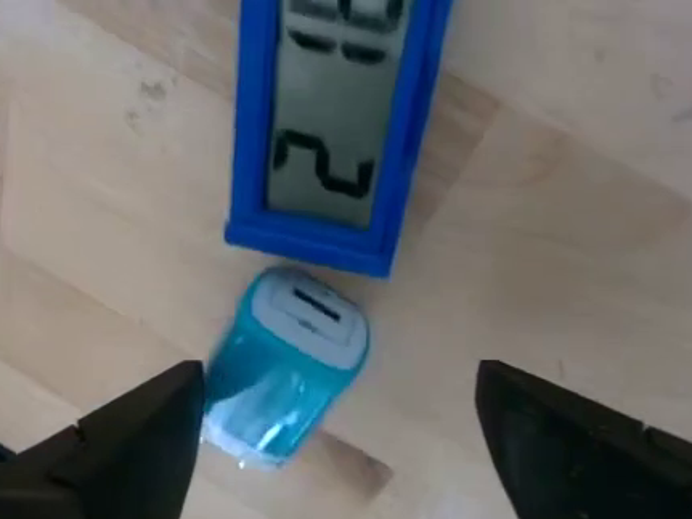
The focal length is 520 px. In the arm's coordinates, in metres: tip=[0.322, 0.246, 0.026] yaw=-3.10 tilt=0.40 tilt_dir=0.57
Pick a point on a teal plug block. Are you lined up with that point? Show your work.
Teal plug block: at (286, 368)
Spot straight below the gripper: (340, 379)
Offset right in the image ~ -0.010 m
Offset up in the image ~ 0.005 m
Image right, in the arm's axes = (cos(yaw), sin(yaw)) = (cos(-3.10), sin(-3.10)) = (-0.999, -0.042)
Image up, in the arm's axes = (-sin(yaw), cos(yaw)) = (0.042, -0.999)
Move = offset right * image right + offset up * image up = -0.010 * (-0.999, -0.042) + 0.005 * (0.042, -0.999) = (0.010, -0.005) m
New position = tip + move = (0.322, 0.246) + (0.010, -0.005) = (0.332, 0.241) m
Distance to move = sqrt(0.010**2 + (-0.005)**2) = 0.011 m
Lined up (within 0.02 m)? 0.011 < 0.02, so yes
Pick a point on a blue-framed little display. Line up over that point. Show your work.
Blue-framed little display: at (337, 119)
Spot straight below the gripper: (340, 379)
Offset right in the image ~ -0.007 m
Offset up in the image ~ 0.050 m
Image right, in the arm's axes = (cos(yaw), sin(yaw)) = (cos(-3.10), sin(-3.10)) = (-0.999, -0.042)
Image up, in the arm's axes = (-sin(yaw), cos(yaw)) = (0.042, -0.999)
Move = offset right * image right + offset up * image up = -0.007 * (-0.999, -0.042) + 0.050 * (0.042, -0.999) = (0.009, -0.050) m
New position = tip + move = (0.322, 0.246) + (0.009, -0.050) = (0.331, 0.196) m
Distance to move = sqrt(0.009**2 + (-0.050)**2) = 0.051 m
Lined up before moving (within 0.02 m)? 0.051 >= 0.02, so no
